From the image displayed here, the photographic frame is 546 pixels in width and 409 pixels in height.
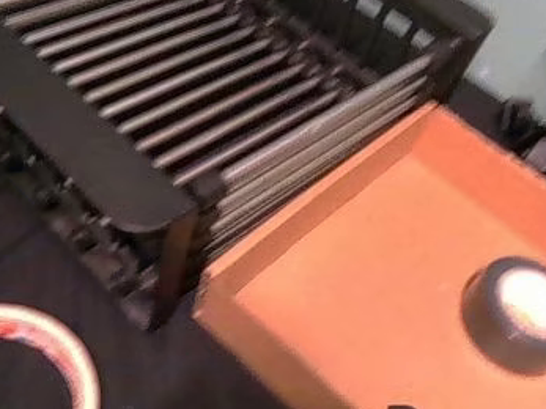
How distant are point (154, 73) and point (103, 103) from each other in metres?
0.041

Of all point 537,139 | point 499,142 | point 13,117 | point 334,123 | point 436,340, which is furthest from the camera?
point 499,142

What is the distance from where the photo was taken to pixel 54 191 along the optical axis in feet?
1.001

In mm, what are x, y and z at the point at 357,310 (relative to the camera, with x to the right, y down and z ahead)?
(44, 55, 322)

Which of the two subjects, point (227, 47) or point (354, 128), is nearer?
point (354, 128)

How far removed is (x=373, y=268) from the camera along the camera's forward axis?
1.125 ft

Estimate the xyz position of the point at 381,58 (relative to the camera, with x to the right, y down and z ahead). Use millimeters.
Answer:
(71, -96, 421)

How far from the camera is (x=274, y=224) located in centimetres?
29.7

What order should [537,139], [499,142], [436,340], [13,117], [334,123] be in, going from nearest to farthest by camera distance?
[13,117], [334,123], [436,340], [537,139], [499,142]

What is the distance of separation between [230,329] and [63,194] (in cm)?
10.7

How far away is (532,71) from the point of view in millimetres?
463

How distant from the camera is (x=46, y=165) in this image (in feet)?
1.001

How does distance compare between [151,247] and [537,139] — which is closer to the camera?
[151,247]

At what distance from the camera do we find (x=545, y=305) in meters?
0.319

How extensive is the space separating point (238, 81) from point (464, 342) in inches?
8.37

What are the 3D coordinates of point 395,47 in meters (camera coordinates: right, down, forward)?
(0.079, -0.101, 0.410)

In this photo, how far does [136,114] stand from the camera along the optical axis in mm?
376

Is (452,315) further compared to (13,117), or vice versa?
(452,315)

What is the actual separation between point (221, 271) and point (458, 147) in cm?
19.2

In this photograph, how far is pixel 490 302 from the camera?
1.017 feet

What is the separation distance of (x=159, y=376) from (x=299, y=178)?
118 mm

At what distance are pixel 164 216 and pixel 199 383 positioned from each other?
0.095 metres

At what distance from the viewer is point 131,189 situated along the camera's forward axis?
0.224 m
